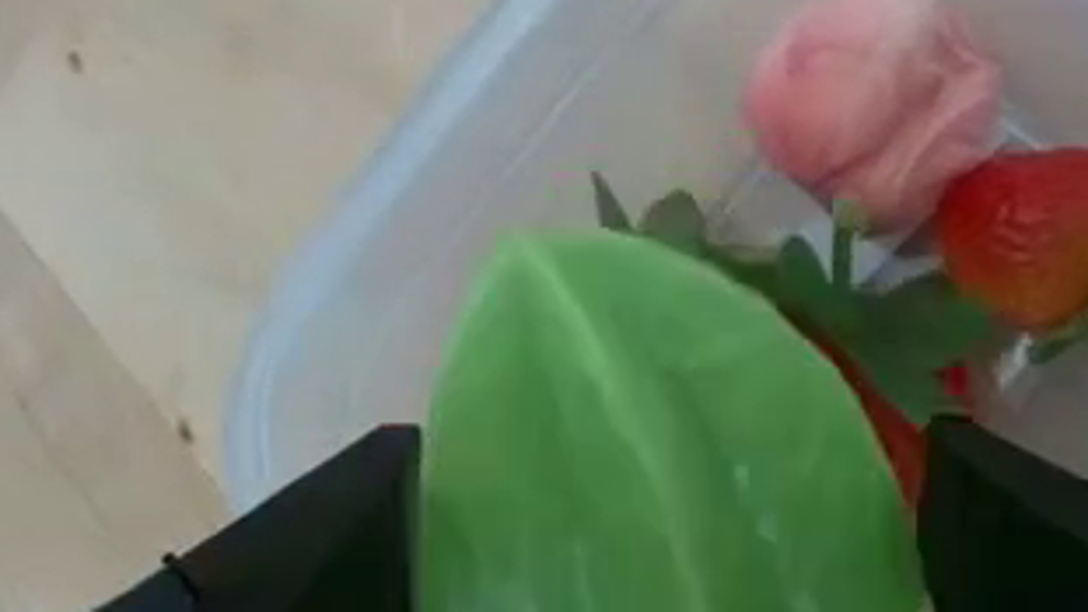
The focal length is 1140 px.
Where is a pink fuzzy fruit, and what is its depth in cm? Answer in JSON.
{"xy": [876, 89], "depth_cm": 14.3}
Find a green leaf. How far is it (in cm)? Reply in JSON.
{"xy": [666, 529], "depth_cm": 9.1}
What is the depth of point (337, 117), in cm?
20.8
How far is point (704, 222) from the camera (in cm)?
17.3
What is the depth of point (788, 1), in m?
0.17
